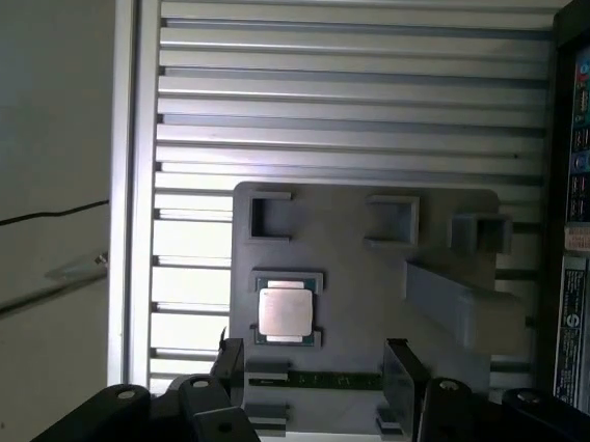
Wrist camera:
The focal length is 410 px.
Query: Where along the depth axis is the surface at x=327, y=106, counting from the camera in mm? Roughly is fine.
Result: 341 mm
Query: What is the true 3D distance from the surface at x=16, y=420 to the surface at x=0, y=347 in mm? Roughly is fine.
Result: 229 mm
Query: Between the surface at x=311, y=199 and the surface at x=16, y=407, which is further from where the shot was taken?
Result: the surface at x=16, y=407
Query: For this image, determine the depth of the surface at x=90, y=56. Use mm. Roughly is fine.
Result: 1156 mm
